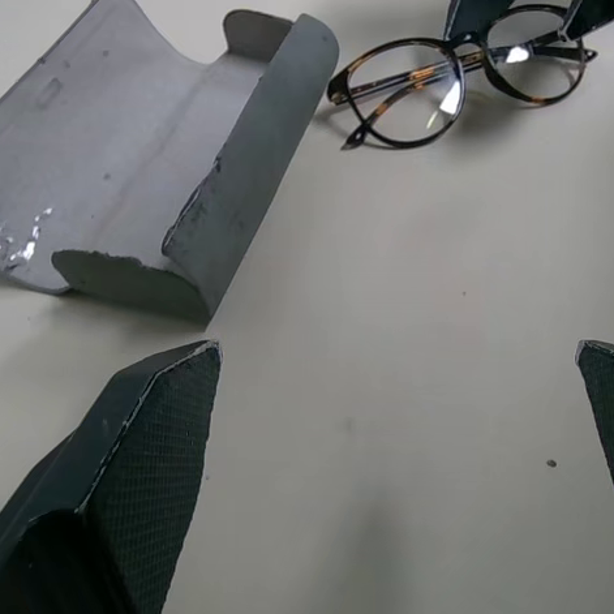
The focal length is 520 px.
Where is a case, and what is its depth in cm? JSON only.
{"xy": [132, 154], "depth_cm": 24.1}
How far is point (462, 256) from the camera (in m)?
0.19
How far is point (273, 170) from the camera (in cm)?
21.0
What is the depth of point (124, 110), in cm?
24.9
